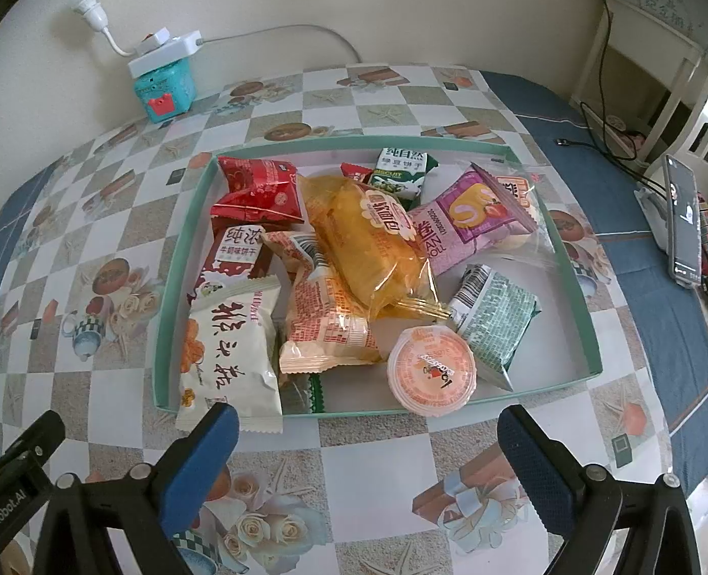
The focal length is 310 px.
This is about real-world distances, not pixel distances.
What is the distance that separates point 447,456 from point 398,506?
4.3 cm

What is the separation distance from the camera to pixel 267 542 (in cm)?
13.6

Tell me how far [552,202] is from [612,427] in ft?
0.733

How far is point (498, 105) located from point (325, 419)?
453mm

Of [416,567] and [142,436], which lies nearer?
[416,567]

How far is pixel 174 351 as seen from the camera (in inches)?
7.33

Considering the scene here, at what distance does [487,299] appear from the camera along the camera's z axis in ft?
0.597

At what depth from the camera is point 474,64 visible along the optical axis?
43.3cm

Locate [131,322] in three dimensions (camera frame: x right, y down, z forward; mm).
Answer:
(-186, 25, 211)

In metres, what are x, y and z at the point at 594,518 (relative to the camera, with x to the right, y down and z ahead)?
(0.053, 0.049, 0.038)

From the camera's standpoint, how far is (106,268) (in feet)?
0.789

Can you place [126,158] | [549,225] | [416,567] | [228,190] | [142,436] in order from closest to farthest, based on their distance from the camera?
[416,567] < [142,436] < [549,225] < [228,190] < [126,158]

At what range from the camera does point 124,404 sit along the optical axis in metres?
0.178

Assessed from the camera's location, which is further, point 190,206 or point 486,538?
point 190,206

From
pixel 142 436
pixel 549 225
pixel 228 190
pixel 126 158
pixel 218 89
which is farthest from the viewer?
pixel 218 89

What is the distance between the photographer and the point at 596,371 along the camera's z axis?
160 mm

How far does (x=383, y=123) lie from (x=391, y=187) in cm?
14.8

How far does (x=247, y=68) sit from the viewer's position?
0.400 meters

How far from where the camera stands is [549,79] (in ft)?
1.443

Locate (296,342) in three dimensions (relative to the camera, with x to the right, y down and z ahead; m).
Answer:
(-0.029, 0.028, 0.155)

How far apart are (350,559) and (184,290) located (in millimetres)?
215

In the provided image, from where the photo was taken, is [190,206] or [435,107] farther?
[435,107]

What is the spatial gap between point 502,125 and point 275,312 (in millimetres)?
360
